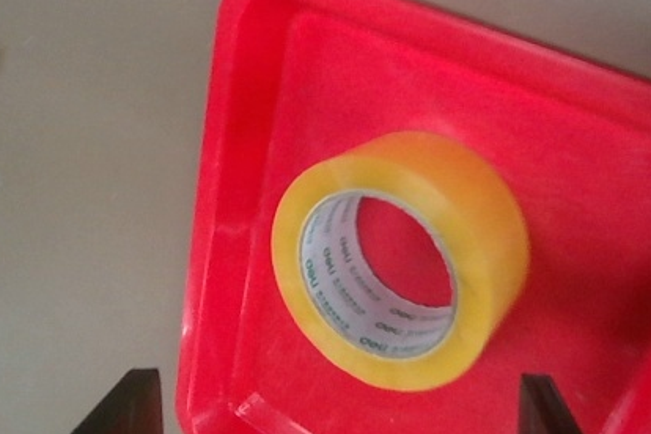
[request] Quick check: width of the tape at (398, 343)?
[A] 5.6 centimeters [B] 12.0 centimeters
[reply] [B]
[request] What distance is the tape at (398, 343) from the camera at?
[A] 10.3 centimeters [B] 20.3 centimeters [C] 28.6 centimeters [D] 14.4 centimeters
[reply] [C]
